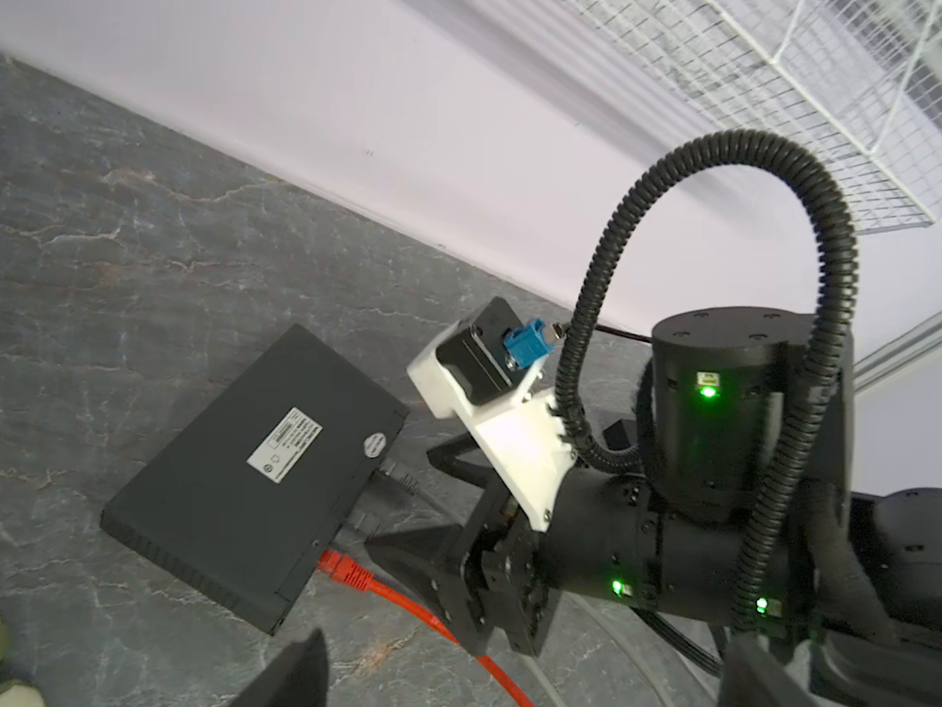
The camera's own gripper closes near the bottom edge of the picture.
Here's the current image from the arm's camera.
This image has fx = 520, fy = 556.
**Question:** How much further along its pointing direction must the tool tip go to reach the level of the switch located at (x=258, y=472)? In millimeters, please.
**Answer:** 193

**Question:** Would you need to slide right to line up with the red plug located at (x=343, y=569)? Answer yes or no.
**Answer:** no

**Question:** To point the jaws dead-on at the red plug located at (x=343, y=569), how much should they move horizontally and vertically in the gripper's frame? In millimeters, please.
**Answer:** left 100 / down 153

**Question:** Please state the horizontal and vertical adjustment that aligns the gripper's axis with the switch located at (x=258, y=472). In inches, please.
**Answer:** left 5.8 / down 3.9

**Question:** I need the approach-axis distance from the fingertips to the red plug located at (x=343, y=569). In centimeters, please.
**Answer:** 17.4

